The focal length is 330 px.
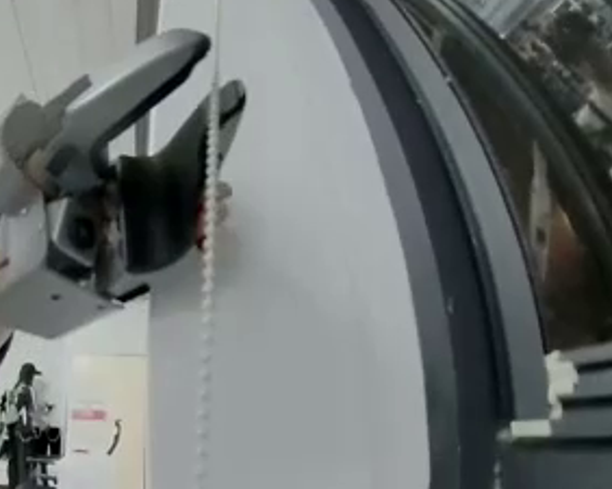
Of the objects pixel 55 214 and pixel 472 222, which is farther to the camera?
pixel 472 222

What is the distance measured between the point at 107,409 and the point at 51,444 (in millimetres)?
2413

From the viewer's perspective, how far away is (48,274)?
0.118 m

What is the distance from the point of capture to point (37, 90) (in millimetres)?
1409

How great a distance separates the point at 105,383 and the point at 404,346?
11.314 ft

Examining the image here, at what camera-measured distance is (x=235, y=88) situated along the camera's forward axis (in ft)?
0.591

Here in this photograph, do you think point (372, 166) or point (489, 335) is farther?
point (372, 166)

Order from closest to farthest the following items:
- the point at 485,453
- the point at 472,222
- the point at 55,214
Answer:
the point at 55,214
the point at 485,453
the point at 472,222

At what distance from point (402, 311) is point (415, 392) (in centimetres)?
6.8

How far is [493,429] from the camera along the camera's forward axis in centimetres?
24.2

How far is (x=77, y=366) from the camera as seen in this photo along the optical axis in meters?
2.680

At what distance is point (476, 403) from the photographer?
24.6 cm

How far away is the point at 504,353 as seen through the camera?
0.262 metres

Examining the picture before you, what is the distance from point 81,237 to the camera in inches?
5.44

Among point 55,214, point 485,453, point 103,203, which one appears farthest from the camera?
point 485,453

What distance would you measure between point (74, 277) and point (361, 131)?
1.063ft

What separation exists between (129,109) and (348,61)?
345 millimetres

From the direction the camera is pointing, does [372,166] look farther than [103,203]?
Yes

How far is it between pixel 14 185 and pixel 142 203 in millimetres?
70

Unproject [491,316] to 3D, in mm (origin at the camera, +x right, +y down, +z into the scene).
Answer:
(162, 53, 282)

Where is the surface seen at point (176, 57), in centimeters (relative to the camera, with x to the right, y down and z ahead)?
(-5.0, -8.4, 13.5)

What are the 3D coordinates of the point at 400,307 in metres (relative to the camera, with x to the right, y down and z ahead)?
(0.082, 0.051, 0.288)

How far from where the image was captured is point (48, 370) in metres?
2.705
